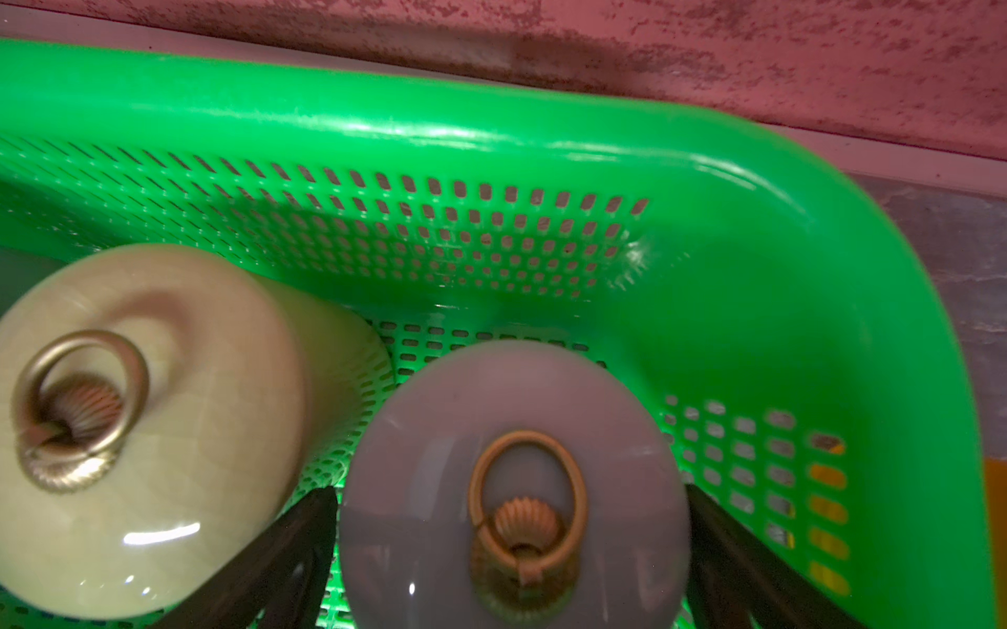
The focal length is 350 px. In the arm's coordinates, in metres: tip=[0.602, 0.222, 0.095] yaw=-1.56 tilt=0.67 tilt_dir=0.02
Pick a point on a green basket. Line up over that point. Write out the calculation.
Green basket: at (634, 232)
Where the gripper would land: (499, 509)
Error right in the picture: about 0.042 m
Error up in the picture: about 0.074 m
Picture right, in the arm's axes = (cos(yaw), sin(yaw)) = (cos(-1.56), sin(-1.56)) = (0.011, -1.000)
Picture up, in the arm's axes = (-sin(yaw), cos(yaw)) = (1.000, 0.011)
Move = error right * picture right + error up * picture up = 0.042 * (0.011, -1.000) + 0.074 * (1.000, 0.011) = (0.074, -0.041) m
Goal = tip + move = (0.602, 0.222) + (0.074, -0.041) = (0.676, 0.181) m
Length of the move = sqrt(0.074^2 + (-0.041)^2) = 0.085 m
Lined up before moving (within 0.02 m)? 0.085 >= 0.02, so no
